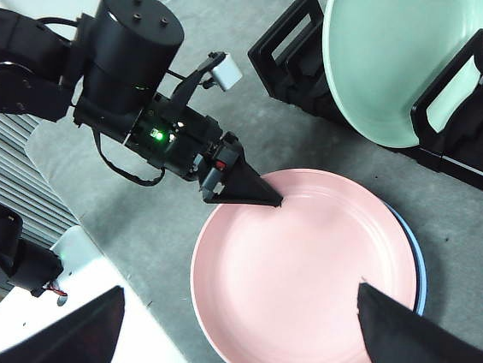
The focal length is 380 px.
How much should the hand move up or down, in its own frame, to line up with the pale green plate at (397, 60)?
Up by 6.6 centimeters
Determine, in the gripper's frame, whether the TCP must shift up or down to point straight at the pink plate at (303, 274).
Down
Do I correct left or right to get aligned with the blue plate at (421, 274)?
Right
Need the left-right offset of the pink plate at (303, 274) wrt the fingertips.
Right by 6.2 centimeters
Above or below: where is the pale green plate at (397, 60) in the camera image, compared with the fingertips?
Above
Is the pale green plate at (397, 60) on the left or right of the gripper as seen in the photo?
Right
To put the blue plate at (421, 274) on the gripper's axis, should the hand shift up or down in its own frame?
Down
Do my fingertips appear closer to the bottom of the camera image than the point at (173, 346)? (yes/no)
No
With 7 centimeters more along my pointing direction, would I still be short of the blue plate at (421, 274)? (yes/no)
Yes
